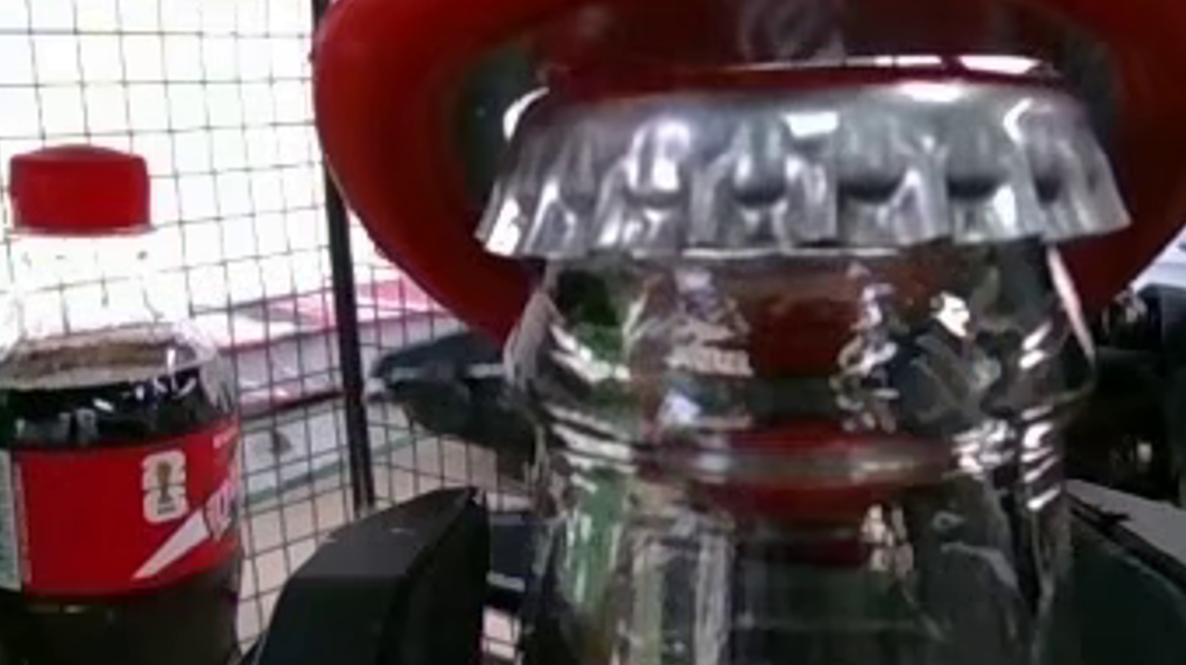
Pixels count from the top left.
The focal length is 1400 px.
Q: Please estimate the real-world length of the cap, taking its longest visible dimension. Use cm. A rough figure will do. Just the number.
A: 3
